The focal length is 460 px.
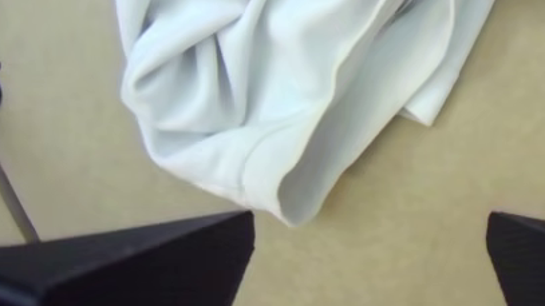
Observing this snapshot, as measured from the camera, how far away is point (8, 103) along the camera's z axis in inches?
11.12

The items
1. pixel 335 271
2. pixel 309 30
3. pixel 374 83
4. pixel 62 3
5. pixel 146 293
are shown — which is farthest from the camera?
pixel 62 3

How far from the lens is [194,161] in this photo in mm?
189

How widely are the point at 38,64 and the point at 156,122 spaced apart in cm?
13.8

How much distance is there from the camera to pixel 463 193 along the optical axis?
0.194m

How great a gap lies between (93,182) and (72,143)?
0.087 ft

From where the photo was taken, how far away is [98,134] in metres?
0.256

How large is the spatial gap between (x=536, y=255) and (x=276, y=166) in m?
0.103

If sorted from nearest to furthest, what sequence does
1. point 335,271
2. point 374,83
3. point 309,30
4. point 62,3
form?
point 309,30
point 374,83
point 335,271
point 62,3

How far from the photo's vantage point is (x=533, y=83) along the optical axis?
174mm

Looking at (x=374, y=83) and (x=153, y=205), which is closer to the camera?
(x=374, y=83)

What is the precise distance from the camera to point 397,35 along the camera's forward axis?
0.574ft

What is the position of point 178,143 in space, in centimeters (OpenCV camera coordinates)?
(-4.0, -0.3, 19.4)

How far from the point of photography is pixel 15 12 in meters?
0.267

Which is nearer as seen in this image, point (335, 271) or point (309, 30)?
point (309, 30)

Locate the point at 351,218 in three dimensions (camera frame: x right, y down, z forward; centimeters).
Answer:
(3.7, 3.1, 21.4)

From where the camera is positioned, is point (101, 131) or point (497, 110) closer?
point (497, 110)

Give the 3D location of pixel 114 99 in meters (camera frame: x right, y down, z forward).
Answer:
(-0.090, -0.028, 0.247)

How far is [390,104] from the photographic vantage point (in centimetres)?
18.3

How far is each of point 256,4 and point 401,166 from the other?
96 millimetres

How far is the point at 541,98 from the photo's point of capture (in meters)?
0.174

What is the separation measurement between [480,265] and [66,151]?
0.796ft
